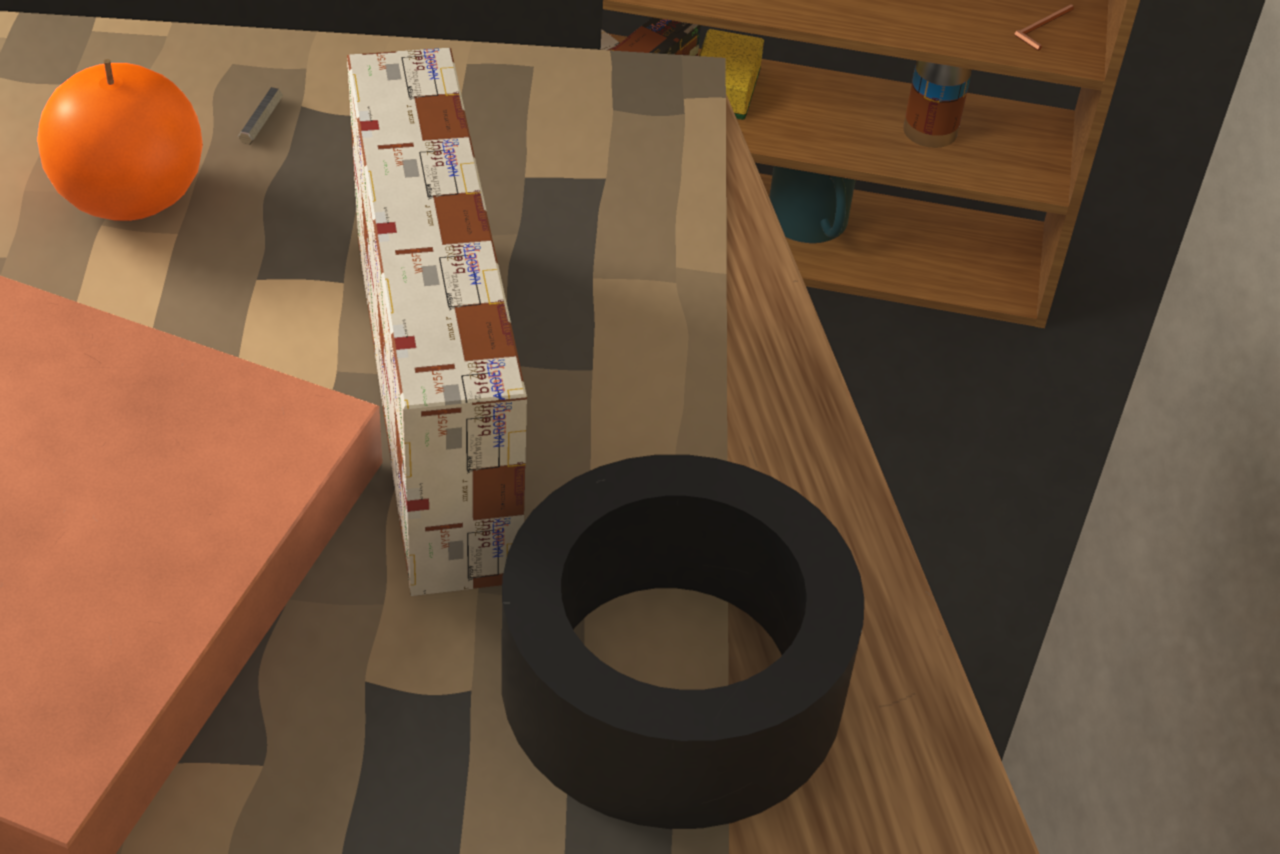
The real width of the roll of tape seen at (663, 731) is roughly 0.108 m.
The box seen at (437, 321) lies at roughly 0.614 m from the camera.
